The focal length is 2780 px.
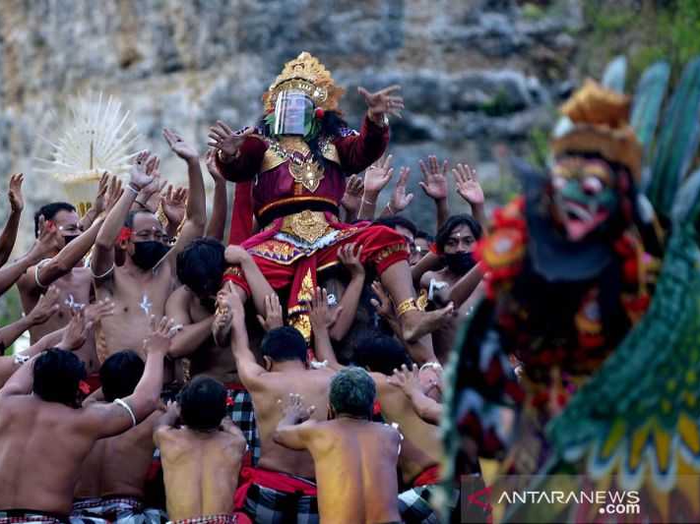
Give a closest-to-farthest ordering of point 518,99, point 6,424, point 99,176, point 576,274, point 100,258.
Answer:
point 576,274 < point 6,424 < point 100,258 < point 99,176 < point 518,99

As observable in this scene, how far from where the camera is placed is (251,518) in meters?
13.1

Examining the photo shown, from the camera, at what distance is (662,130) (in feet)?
30.0

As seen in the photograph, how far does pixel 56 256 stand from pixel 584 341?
24.0 feet

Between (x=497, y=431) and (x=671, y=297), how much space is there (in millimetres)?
680

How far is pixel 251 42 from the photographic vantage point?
37694 millimetres

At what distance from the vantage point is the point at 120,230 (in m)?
15.1

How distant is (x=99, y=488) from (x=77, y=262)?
2.24 metres

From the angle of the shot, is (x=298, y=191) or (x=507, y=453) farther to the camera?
(x=298, y=191)

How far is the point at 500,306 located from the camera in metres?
8.58

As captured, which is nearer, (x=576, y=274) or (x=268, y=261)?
(x=576, y=274)

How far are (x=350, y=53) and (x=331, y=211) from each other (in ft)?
70.7

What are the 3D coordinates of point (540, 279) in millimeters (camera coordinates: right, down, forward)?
(582, 54, 8469)

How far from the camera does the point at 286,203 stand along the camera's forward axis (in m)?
15.6

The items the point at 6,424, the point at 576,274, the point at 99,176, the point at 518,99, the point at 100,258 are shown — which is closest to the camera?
the point at 576,274

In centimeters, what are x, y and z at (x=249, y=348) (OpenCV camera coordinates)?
(-53, 46, 1472)

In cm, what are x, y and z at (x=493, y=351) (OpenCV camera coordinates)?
(45, 28, 868)

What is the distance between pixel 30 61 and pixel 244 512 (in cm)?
2889

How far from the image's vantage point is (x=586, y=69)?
121 feet

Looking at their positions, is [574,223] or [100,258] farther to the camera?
[100,258]

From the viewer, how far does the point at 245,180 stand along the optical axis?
1593 centimetres

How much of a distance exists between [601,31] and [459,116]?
7.31 feet

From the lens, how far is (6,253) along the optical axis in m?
16.8
